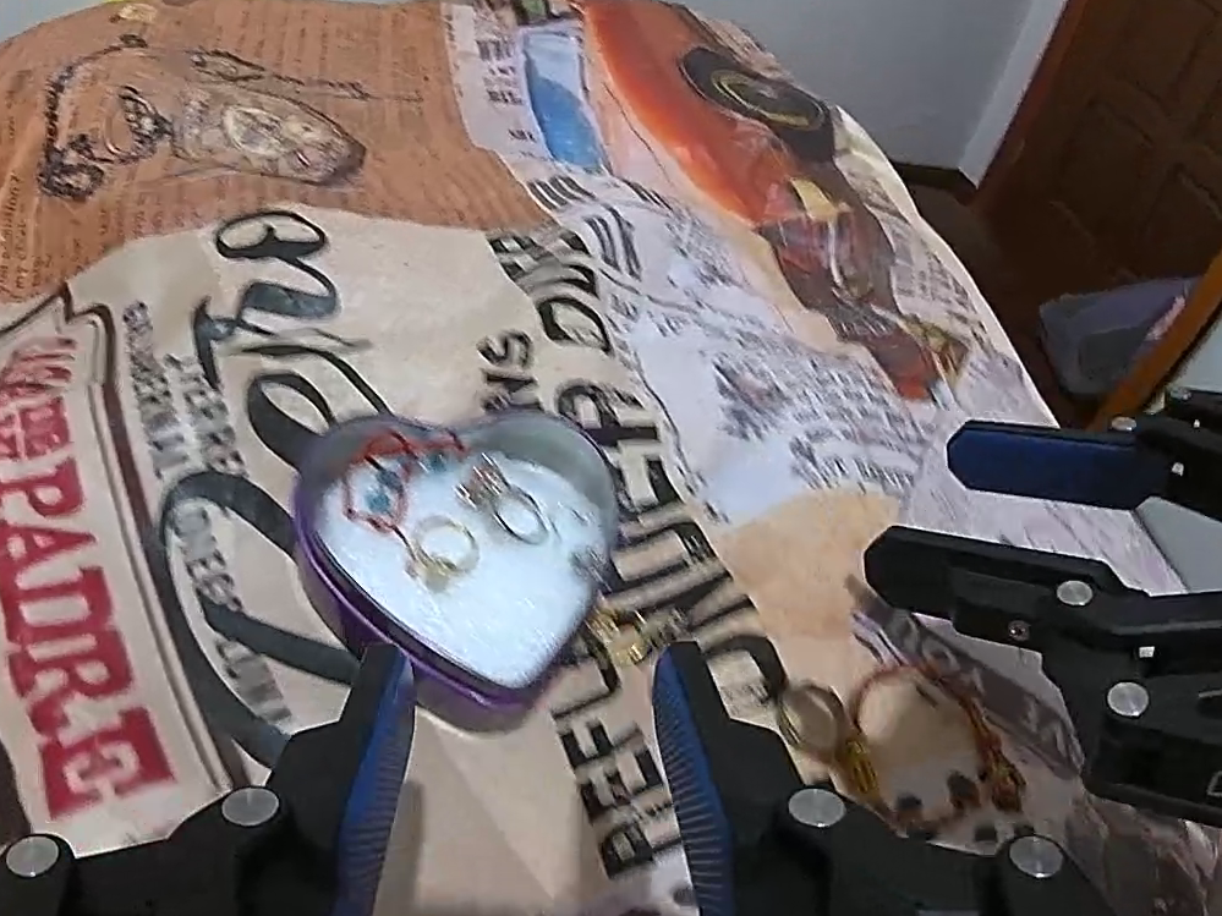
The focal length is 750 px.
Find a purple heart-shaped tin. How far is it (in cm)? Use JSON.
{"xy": [340, 588], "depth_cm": 20.5}
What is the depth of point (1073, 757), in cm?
20.0
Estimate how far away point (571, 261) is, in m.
0.343
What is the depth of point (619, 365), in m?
0.324
